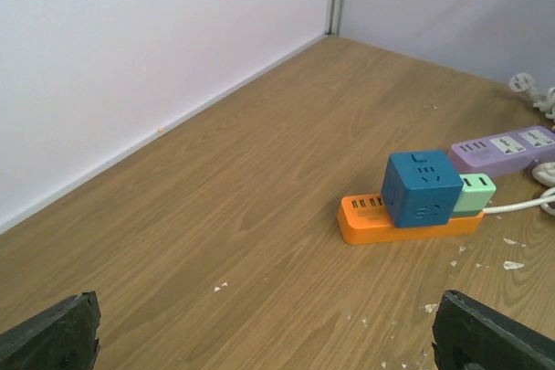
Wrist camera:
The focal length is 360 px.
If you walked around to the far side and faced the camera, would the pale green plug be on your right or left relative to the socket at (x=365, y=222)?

left

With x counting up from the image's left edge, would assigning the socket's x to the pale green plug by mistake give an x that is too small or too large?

too small

